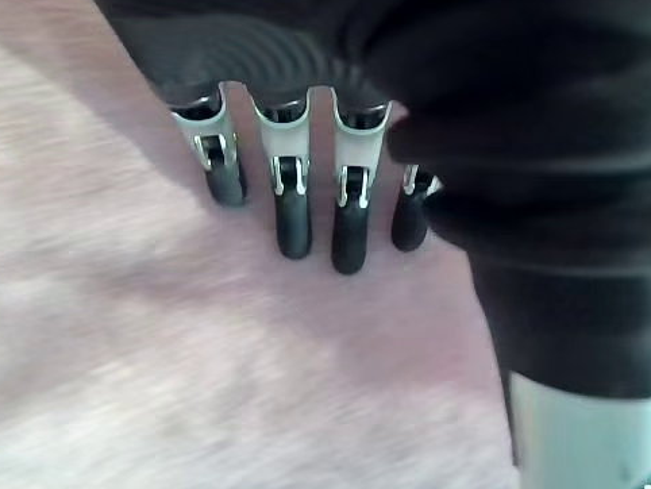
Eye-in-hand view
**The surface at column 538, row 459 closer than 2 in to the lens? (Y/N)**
N

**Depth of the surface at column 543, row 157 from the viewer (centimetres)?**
4.8 cm, roughly.

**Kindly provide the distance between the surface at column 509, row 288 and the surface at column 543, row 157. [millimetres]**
About 21 mm.

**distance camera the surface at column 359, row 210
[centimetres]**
It's roughly 15.3 cm from the lens.

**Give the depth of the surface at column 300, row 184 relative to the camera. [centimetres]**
The camera is 15.1 cm from the surface at column 300, row 184.

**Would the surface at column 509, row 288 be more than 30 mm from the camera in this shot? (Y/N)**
Y

